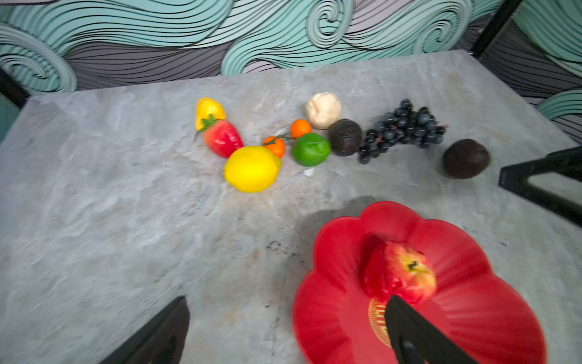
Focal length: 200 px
- Looking at this image, is the lemon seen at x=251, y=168 placed to the right or the left of the dark avocado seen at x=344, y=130?
- Left
- I'm curious, is the lemon narrower than 20 centimeters?
- Yes
- In the camera view, which way is the lemon from the red flower-rimmed fruit bowl seen at x=476, y=308: left or right?
- Left
- Assuming the red flower-rimmed fruit bowl seen at x=476, y=308 stays put, should the dark avocado be carried down or up in the picture to reach it?
- Down
- Does the dark avocado span less than 10 centimeters in width?
- Yes
- With the lemon as the reference, is the red flower-rimmed fruit bowl seen at x=476, y=308 down or up on screen?
- Down
